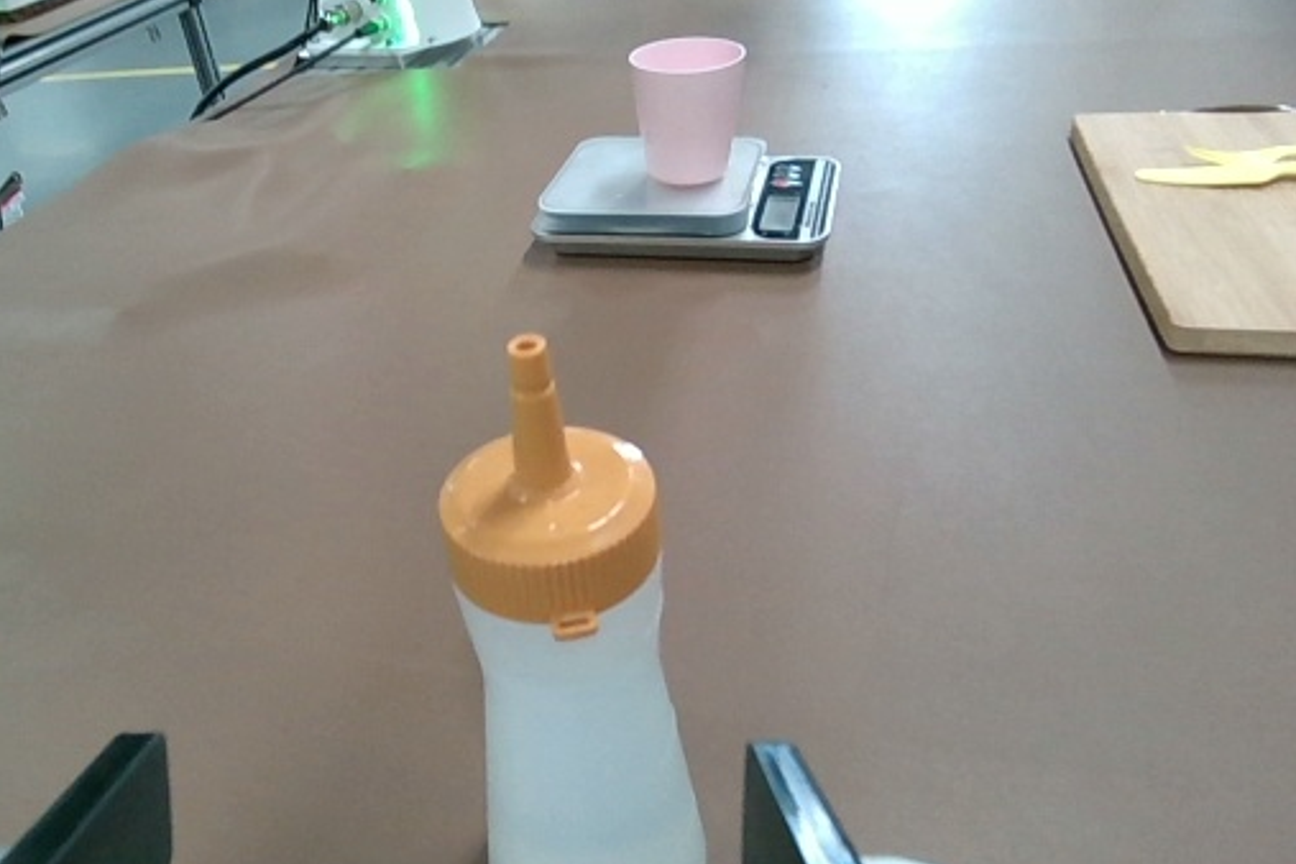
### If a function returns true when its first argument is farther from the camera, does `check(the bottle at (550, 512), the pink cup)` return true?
No.

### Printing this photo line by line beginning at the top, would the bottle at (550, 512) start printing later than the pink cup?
Yes.

